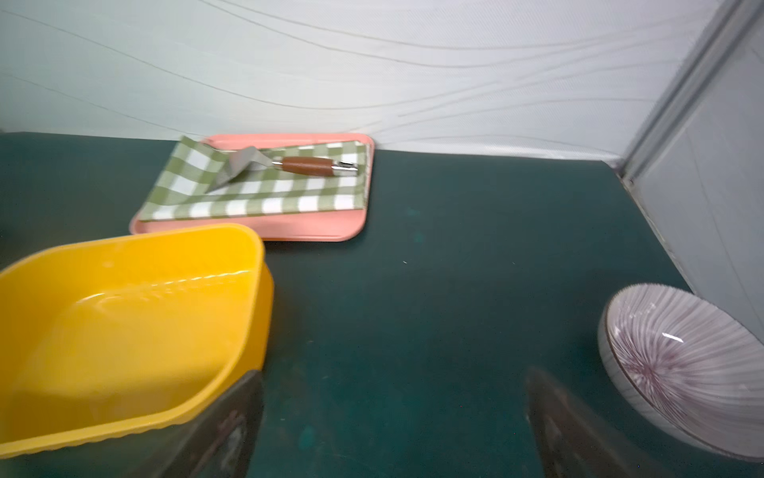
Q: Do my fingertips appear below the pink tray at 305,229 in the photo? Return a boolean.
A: true
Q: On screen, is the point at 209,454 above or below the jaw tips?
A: below
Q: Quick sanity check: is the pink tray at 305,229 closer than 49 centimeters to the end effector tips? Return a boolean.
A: true
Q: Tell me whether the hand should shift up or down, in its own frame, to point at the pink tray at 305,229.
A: down
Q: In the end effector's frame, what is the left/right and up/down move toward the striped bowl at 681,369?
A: 25.7 centimeters to the right, 11.5 centimeters down
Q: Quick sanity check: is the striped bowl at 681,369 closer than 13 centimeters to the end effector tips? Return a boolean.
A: false
